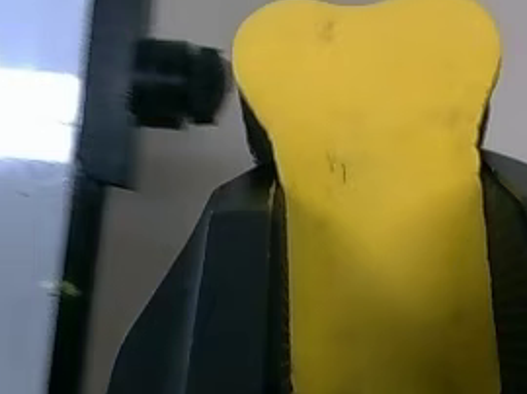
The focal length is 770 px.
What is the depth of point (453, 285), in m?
0.087
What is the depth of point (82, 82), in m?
0.119
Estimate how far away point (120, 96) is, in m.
0.119
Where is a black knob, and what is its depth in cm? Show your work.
Location: (180, 78)
Endpoints: (179, 41), (179, 127)
Span in pixels = 127 − 41 = 86 px
Actual span ≈ 1.4 cm
Depth = focal length × actual span ÷ span in pixels = 770 × 1.4 ÷ 86 = 12.5 cm
